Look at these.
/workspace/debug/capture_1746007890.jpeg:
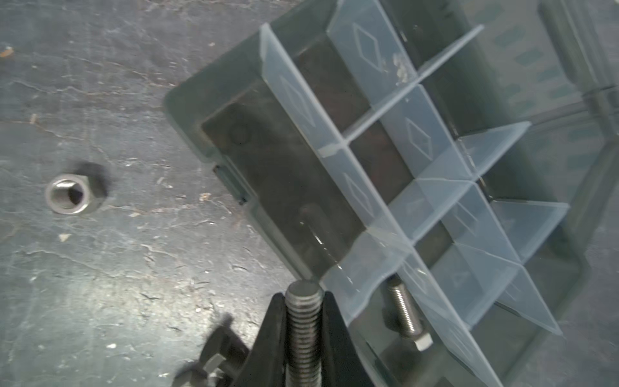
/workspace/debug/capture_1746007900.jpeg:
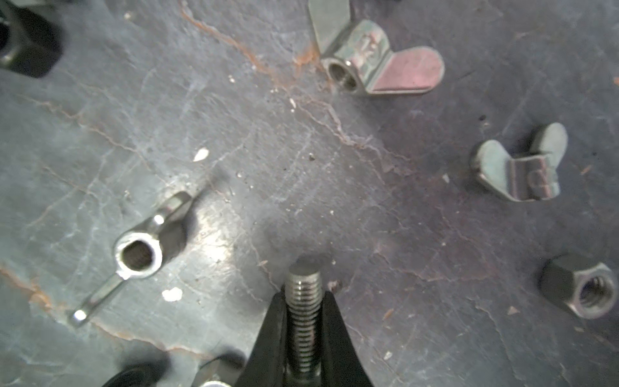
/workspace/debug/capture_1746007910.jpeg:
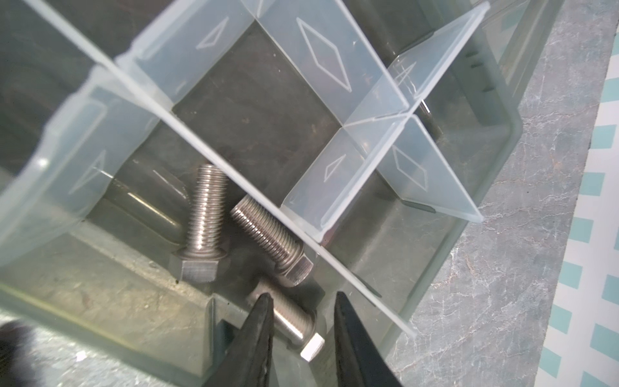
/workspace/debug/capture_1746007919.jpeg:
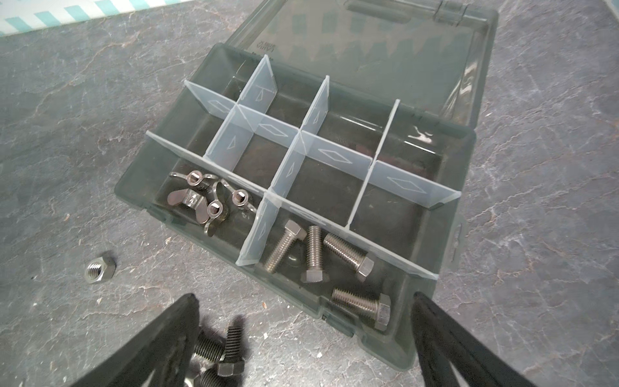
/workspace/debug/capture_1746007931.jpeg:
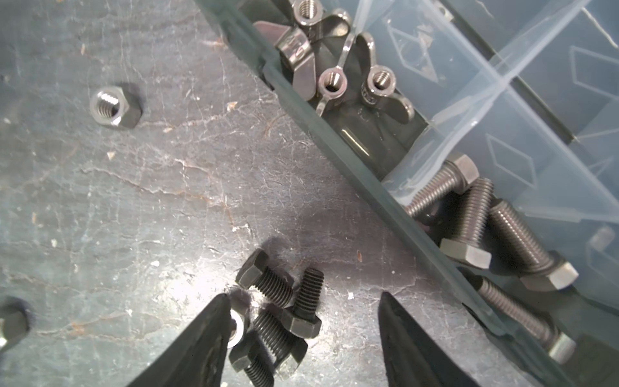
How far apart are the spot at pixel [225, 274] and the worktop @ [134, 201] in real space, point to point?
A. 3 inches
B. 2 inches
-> A. 3 inches
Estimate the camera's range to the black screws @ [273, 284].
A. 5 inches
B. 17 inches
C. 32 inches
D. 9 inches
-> A. 5 inches
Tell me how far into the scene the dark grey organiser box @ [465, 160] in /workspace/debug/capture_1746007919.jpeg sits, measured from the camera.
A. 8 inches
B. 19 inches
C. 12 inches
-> A. 8 inches
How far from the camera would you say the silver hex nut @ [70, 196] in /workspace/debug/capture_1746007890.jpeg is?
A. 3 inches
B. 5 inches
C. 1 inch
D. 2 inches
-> B. 5 inches
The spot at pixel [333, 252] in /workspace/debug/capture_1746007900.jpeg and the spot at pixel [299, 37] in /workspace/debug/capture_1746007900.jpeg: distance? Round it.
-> 3 inches
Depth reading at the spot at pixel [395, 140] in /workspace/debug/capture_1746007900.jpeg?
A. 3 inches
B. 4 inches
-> B. 4 inches
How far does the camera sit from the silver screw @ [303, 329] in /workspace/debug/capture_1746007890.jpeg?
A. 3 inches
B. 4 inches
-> A. 3 inches
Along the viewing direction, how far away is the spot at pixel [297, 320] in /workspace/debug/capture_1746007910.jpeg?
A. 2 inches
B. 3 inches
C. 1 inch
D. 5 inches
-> D. 5 inches
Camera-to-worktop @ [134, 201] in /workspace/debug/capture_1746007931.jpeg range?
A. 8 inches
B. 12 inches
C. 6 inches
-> C. 6 inches
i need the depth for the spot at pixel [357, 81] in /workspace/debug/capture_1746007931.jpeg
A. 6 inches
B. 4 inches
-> A. 6 inches
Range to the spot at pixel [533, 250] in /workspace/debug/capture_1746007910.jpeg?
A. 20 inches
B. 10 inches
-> B. 10 inches
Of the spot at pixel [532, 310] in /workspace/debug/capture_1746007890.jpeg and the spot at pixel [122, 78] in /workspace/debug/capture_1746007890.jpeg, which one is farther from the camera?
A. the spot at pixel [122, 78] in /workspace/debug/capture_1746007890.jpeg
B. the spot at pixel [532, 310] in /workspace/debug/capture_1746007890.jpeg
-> B. the spot at pixel [532, 310] in /workspace/debug/capture_1746007890.jpeg
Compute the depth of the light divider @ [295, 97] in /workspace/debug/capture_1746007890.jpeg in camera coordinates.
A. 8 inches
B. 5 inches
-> B. 5 inches
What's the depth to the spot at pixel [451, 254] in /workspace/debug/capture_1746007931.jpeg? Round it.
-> 5 inches
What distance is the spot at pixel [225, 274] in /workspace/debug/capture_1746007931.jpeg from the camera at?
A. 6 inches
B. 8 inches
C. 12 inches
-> A. 6 inches
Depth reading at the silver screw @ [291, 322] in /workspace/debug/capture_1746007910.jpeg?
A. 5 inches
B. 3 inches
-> A. 5 inches
